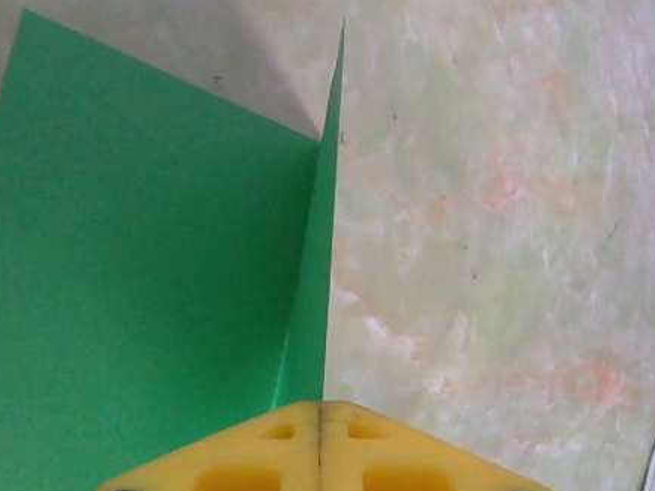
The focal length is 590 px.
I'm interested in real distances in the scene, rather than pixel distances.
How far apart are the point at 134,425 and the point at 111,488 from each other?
0.305ft

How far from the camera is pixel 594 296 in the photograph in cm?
38.2

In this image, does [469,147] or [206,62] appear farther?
[469,147]

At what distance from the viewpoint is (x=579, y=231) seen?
355mm

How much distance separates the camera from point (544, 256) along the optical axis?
324 mm

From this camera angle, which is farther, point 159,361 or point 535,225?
point 535,225

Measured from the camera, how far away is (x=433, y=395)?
25.7 cm

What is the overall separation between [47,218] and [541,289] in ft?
0.868

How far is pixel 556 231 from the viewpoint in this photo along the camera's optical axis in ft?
1.089

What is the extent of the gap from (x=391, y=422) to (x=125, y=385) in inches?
3.58

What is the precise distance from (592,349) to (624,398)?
0.286 ft

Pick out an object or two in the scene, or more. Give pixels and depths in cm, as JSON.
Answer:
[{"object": "green paper plane", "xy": [132, 304], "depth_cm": 15.0}]

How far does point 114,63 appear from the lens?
13.9 cm

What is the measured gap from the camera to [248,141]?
171 mm

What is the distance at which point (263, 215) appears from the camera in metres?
0.177

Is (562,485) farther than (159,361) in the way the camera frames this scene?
Yes

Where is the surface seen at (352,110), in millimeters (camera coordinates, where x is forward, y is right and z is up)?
(203, 8, 47)

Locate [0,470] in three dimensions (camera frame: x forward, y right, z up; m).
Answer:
(0.132, -0.073, -0.050)
